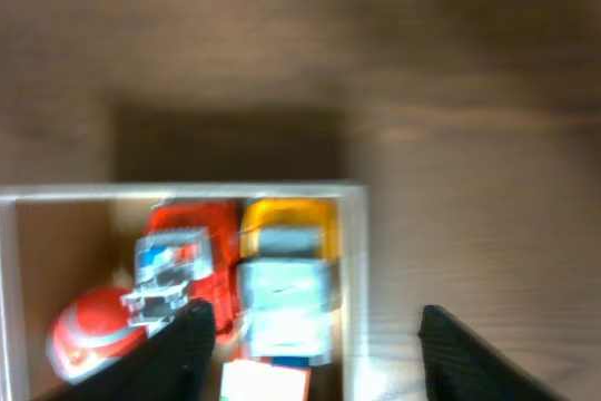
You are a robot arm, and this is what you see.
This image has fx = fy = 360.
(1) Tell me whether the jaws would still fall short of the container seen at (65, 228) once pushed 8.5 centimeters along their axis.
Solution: Yes.
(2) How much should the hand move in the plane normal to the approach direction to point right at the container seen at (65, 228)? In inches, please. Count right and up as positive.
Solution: [-6.6, -1.8]
